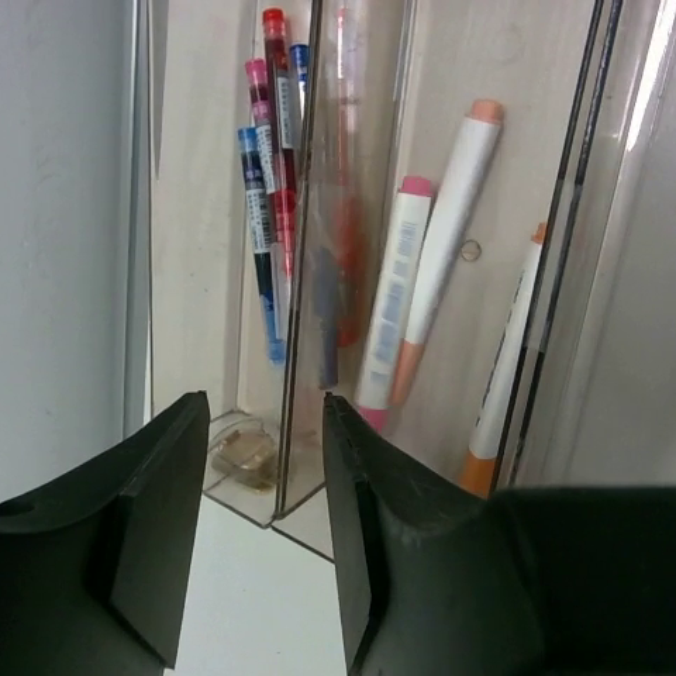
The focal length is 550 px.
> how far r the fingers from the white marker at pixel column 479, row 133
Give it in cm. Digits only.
12.8
